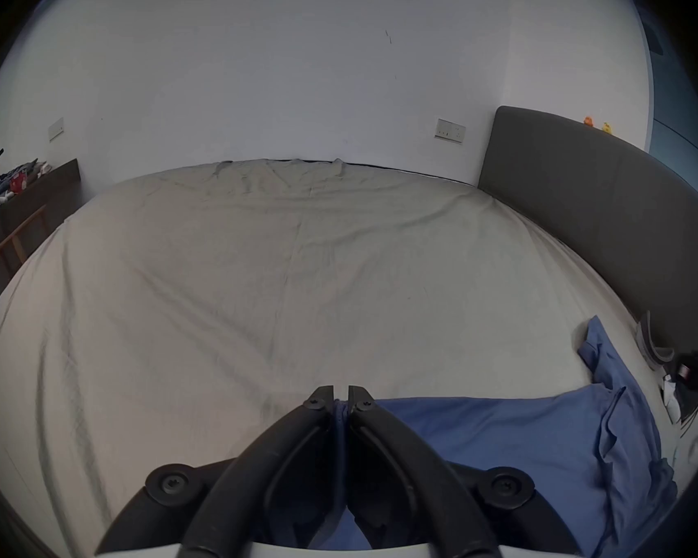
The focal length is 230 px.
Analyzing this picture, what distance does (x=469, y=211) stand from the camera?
67.0 cm

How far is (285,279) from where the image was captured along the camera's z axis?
1.002ft

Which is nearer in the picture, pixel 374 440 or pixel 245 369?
pixel 374 440

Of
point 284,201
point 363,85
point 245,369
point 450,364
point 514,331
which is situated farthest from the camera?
point 363,85

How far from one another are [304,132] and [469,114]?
82.8 centimetres

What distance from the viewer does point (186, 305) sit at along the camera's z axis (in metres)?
0.242

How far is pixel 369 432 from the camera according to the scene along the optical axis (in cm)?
7.1

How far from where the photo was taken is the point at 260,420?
6.33 inches

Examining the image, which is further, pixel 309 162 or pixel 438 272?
pixel 309 162

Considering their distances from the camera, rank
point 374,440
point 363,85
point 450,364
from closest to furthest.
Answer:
1. point 374,440
2. point 450,364
3. point 363,85

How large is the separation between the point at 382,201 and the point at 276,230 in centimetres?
31.2

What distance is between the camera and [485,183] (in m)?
1.064

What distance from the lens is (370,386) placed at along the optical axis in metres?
0.201

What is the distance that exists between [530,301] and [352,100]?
3.251ft

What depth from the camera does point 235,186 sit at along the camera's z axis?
1.972ft

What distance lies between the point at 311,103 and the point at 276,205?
2.133ft

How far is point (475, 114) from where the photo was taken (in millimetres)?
892

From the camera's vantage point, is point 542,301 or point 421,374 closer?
point 421,374

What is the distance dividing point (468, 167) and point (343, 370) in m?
1.304

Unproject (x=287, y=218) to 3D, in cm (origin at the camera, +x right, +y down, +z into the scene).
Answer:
(-12.3, -12.5, 45.3)

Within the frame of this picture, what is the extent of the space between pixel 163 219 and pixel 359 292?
47.9cm

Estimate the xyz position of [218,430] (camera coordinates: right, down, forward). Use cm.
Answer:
(-10.8, 12.5, 14.5)

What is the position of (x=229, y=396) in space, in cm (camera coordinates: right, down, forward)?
(-10.5, 10.4, 17.1)
